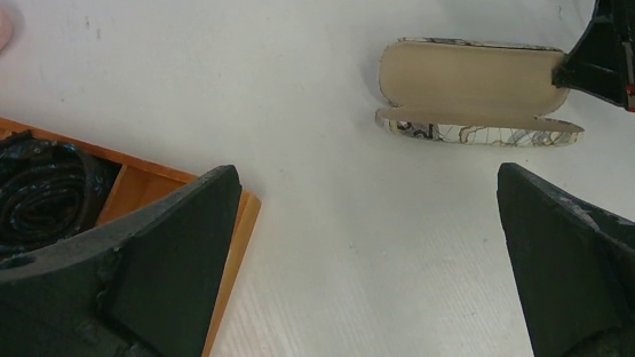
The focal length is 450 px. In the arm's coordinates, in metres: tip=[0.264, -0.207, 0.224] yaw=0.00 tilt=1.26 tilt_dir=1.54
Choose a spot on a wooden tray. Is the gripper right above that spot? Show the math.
Wooden tray: pixel (143, 182)
Where the gripper would land: (345, 240)
Gap right in the image ≈ -0.152 m
Gap up in the image ≈ 0.040 m
Image right, in the arm's axes = (cos(yaw), sin(yaw)) = (cos(0.00), sin(0.00)) = (1.000, 0.000)
Image up, in the arm's axes = (-sin(yaw), cos(yaw)) = (0.000, 1.000)
Move = gap right × image right + gap up × image up = -0.152 × (1.000, 0.000) + 0.040 × (0.000, 1.000) = (-0.152, 0.040) m
Target = tip + move = (0.264, -0.207) + (-0.152, 0.040) = (0.112, -0.167) m
Length of the move = √((-0.152)² + 0.040²) = 0.157 m
Lined up (within 0.02 m)? 0.157 ≥ 0.02, so no
